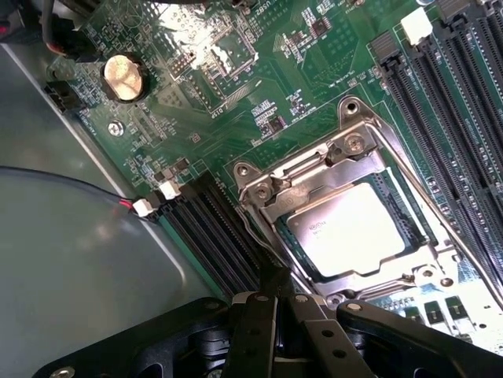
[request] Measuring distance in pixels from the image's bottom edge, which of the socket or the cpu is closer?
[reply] the cpu
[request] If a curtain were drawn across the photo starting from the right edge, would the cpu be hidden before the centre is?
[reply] yes
